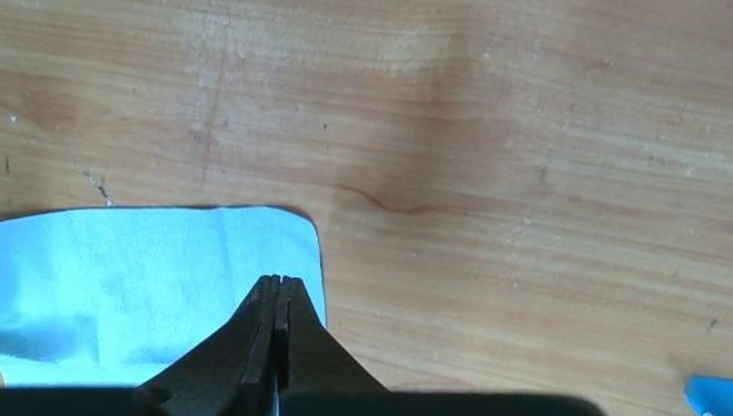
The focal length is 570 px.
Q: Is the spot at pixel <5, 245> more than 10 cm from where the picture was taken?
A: yes
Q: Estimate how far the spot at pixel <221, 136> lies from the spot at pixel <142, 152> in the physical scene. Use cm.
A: 3 cm
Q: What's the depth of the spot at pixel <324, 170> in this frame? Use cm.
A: 17 cm
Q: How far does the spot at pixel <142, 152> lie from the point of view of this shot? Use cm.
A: 17 cm
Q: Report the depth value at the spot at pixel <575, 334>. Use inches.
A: 7 in
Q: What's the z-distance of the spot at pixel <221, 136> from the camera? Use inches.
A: 7 in
